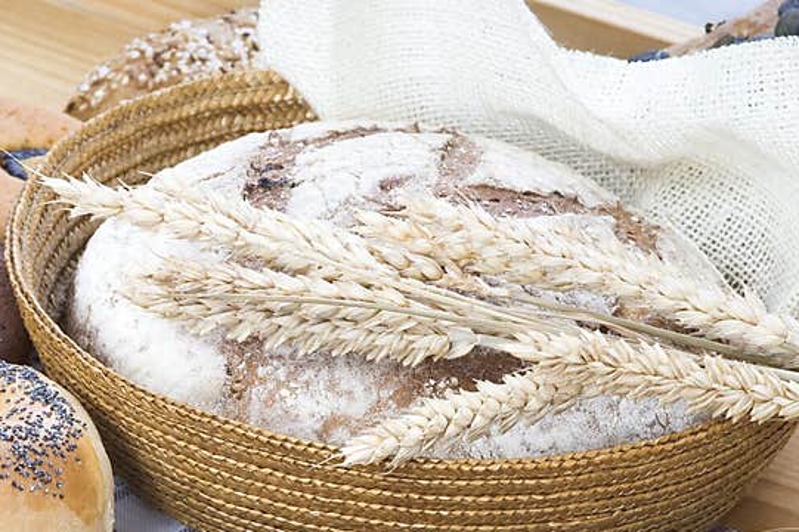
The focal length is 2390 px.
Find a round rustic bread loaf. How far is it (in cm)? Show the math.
Pixel: (334, 198)
Edges: (73, 287), (706, 278)
Apparent span = sqrt((706 - 73)^2 + (287 - 278)^2) = 633 px
True span: about 21.0 cm
Distance from the camera = focal length * true span / apparent span = 2390 * 21.0 / 633 = 79.3 cm
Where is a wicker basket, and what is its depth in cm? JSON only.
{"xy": [309, 475], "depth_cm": 73.3}
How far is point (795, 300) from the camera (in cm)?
80.2
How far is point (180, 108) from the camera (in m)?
0.902
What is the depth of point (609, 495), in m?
0.741
